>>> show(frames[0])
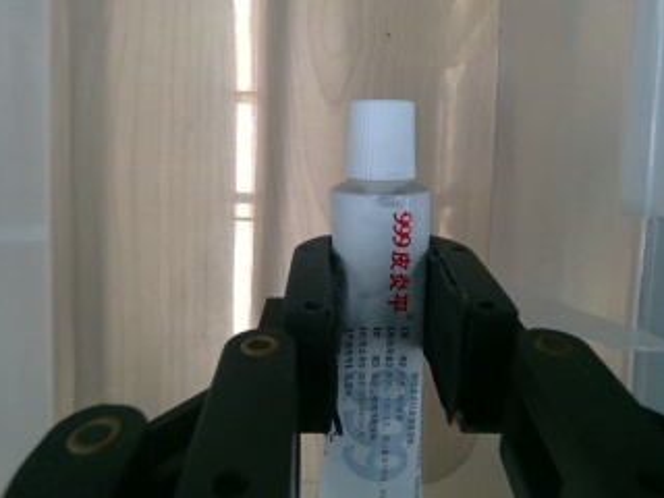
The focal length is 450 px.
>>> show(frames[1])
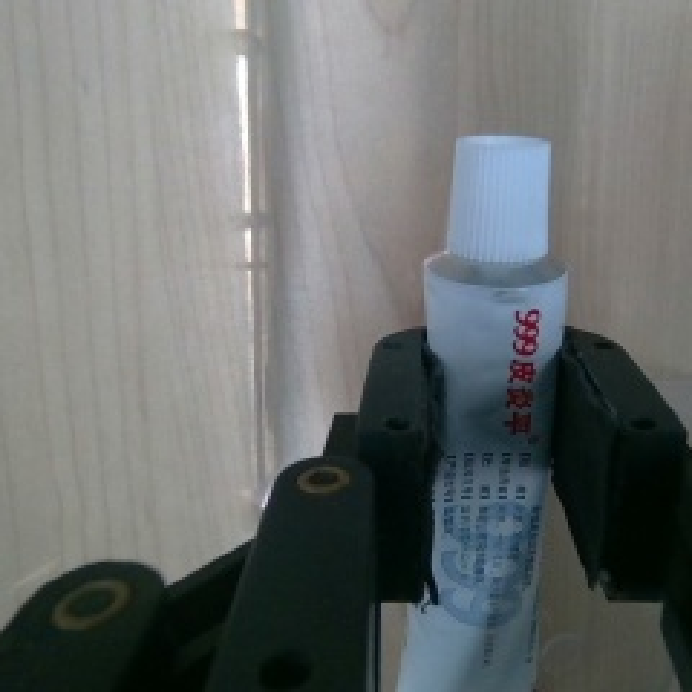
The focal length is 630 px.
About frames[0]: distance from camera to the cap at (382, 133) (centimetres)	8.9
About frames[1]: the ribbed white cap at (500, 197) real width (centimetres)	1.4
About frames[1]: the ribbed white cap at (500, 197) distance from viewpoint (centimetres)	8.9
